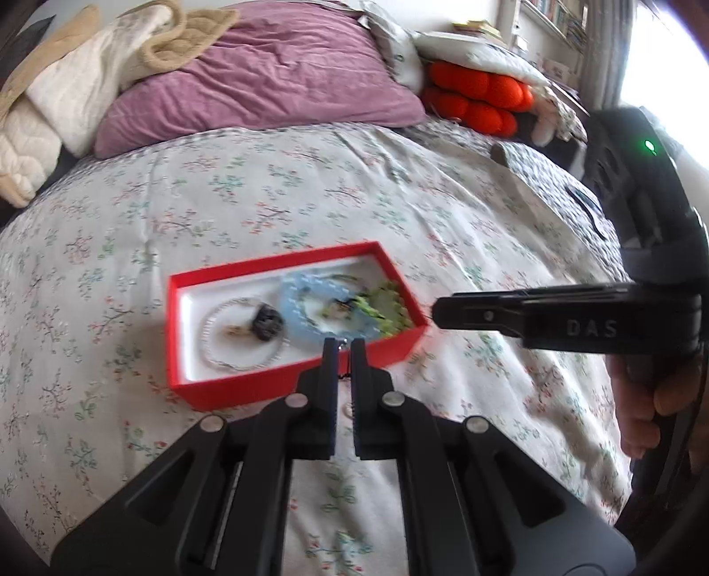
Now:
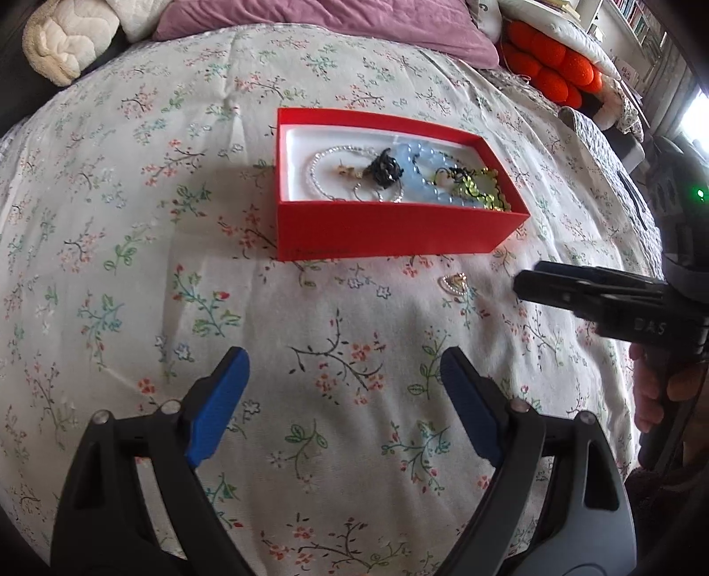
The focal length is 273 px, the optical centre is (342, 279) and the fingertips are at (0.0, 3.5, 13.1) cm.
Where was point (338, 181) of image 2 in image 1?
[229, 341]
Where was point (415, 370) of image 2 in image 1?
[324, 493]
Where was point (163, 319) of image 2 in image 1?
[124, 462]
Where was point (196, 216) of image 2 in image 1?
[133, 375]
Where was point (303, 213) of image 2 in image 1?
[193, 390]
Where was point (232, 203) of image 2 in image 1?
[158, 361]
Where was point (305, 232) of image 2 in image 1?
[205, 398]
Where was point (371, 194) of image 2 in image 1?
[255, 352]
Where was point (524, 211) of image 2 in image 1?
[421, 324]
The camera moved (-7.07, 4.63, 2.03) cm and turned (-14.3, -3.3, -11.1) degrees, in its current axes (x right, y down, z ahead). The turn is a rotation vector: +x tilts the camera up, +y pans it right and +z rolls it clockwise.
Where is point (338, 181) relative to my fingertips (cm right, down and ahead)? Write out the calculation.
Match in image 1: (229, 341)
Lens distortion: too large to triangulate
Depth ≈ 16.5 cm
Right of the camera ≈ -0.3 cm
Down from the camera ≈ -6.2 cm
Offset = (right, down, depth) - fingertips = (-0.3, -6.2, 16.5) - (0.0, 3.5, 13.1) = (-0.3, -9.7, 3.4) cm
Between the fingers? no
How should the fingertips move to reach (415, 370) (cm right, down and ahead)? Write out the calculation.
Match in image 1: (324, 493)
Lens distortion: too large to triangulate
Depth ≈ 15.4 cm
Right of the camera ≈ 4.4 cm
Down from the camera ≈ 5.5 cm
Offset = (right, down, depth) - fingertips = (4.4, 5.5, 15.4) - (0.0, 3.5, 13.1) = (4.4, 2.0, 2.3) cm
Between the fingers? no
